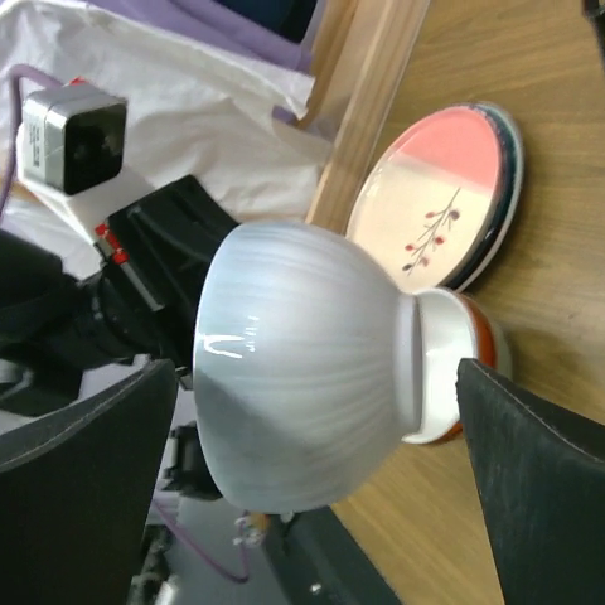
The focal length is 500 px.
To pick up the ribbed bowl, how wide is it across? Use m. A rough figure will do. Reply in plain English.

0.07 m

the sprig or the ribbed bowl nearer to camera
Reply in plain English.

The ribbed bowl is closer to the camera.

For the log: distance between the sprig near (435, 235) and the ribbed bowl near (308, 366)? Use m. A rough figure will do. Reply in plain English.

Best guess: 0.33 m.

